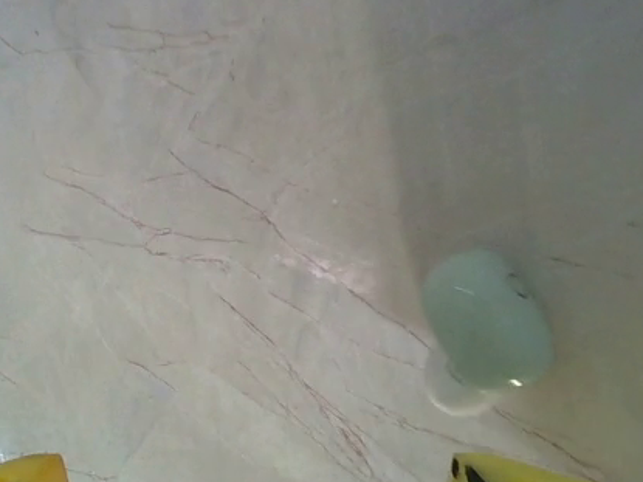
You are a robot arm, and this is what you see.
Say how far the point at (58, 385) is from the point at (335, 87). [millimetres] 135 mm
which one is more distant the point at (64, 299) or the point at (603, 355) the point at (64, 299)
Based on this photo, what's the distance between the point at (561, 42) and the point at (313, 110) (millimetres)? 41 mm
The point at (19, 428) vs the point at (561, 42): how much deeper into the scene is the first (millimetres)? 118 mm
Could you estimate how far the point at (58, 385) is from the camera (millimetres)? 182 mm
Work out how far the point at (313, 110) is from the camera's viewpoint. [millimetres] 110 mm
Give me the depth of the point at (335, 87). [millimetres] 107 mm
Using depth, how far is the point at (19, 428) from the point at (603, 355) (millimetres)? 192 mm
